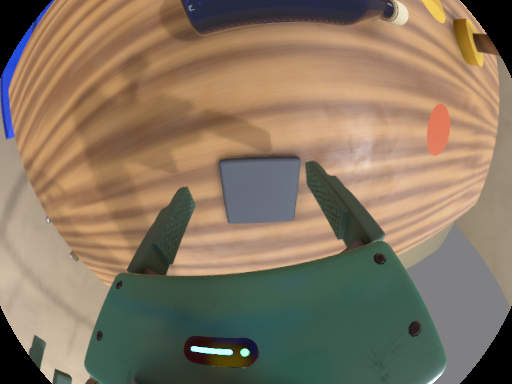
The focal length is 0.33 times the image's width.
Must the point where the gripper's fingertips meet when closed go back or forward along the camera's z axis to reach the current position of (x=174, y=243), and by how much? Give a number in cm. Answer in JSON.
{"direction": "back", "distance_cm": 4.1}

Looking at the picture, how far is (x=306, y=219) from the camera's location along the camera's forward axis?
0.776 feet

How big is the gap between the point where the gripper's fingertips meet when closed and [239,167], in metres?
0.042

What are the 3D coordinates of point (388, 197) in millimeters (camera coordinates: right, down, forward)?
(224, 9, 224)

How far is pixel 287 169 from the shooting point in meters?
0.184

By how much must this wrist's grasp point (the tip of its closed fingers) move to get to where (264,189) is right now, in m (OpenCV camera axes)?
(0.018, 0.003, 0.050)

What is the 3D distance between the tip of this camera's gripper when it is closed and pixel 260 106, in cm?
8.3

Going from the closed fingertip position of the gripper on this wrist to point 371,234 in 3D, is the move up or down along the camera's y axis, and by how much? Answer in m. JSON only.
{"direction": "down", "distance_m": 0.024}

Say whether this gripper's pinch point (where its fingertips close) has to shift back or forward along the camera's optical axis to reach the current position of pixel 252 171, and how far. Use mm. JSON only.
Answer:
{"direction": "forward", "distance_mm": 38}

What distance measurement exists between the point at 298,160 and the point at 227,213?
11.0cm

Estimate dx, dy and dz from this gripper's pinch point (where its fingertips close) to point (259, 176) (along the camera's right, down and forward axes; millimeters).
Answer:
(12, -11, 42)

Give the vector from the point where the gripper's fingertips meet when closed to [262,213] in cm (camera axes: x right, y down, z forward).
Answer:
(1.6, 3.4, 6.9)

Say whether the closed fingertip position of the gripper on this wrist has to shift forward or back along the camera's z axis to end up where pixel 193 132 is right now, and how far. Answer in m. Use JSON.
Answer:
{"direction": "forward", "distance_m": 0.022}

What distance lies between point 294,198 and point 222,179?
3.53 inches

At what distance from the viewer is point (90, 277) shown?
1322 millimetres

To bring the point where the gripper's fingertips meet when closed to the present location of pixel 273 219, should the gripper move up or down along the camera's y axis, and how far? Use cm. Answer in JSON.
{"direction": "down", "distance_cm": 4.2}

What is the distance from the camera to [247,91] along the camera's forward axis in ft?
0.486

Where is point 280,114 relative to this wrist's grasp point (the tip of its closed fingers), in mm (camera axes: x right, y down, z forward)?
(34, -74, 16)

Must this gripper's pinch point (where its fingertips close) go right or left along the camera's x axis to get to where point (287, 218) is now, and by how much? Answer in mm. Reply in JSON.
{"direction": "right", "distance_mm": 50}

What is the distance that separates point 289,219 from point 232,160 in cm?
10.9
